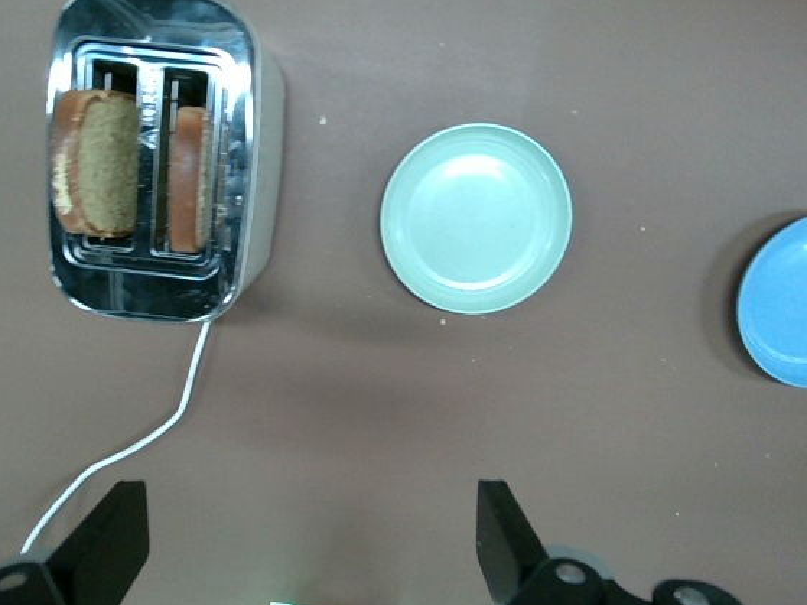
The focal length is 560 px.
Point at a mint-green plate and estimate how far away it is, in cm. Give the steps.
Location: (478, 208)
Edge pixels: (380, 219), (570, 219)
Size in pixels = 570 − 380 = 190 px
Real size ≈ 20.0 cm
Distance = focal length × real size ÷ size in pixels = 560 × 20.0 ÷ 190 = 58.9 cm
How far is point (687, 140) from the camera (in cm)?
59.2
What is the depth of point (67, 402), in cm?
64.7
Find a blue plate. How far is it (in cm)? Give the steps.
Location: (773, 289)
Edge pixels: (772, 237), (772, 376)
Size in pixels = 376 − 237 = 139 px
Real size ≈ 15.6 cm
Distance = focal length × real size ÷ size in pixels = 560 × 15.6 ÷ 139 = 62.8 cm
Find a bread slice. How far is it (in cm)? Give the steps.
Location: (96, 122)
Edge pixels: (94, 90), (94, 234)
Size in pixels = 234 − 90 = 144 px
Real size ≈ 10.1 cm
Distance = focal length × real size ÷ size in pixels = 560 × 10.1 ÷ 144 = 39.3 cm
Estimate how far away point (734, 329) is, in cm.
63.0
